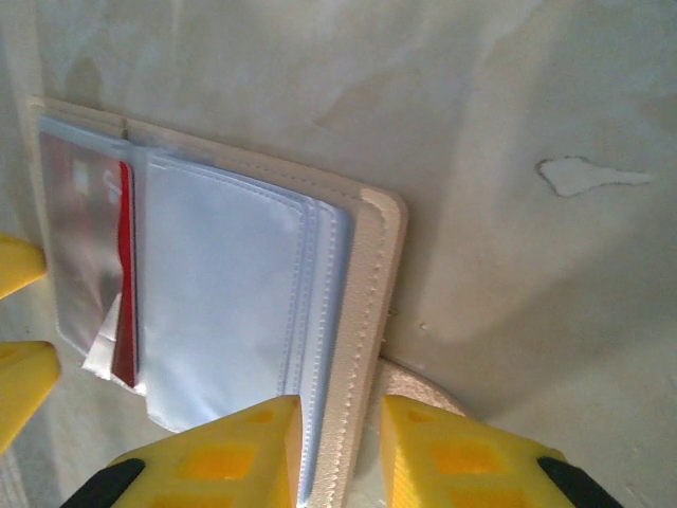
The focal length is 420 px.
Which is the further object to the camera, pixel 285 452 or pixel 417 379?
pixel 417 379

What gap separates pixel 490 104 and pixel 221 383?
108 millimetres

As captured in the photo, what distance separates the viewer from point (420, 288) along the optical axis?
94 mm

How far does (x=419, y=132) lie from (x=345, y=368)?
62 millimetres

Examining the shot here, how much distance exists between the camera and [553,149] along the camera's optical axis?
7.2 cm

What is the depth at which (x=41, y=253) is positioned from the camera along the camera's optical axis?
198 millimetres

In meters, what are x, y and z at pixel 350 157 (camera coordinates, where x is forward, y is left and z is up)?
(0.095, -0.003, 0.023)

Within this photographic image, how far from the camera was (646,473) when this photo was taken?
0.078 metres

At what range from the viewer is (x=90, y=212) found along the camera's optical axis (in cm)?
14.2

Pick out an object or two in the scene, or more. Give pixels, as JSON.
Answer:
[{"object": "clear sleeve", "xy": [229, 296]}]

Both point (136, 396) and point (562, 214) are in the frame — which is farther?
point (136, 396)

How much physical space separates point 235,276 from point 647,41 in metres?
0.100

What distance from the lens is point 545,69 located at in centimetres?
7.0

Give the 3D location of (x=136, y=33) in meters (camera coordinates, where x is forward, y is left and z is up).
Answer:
(0.124, 0.061, 0.068)

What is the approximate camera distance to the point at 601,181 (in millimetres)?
70

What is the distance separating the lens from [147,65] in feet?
0.409

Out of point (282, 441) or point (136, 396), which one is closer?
point (282, 441)

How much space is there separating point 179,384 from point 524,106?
0.131m
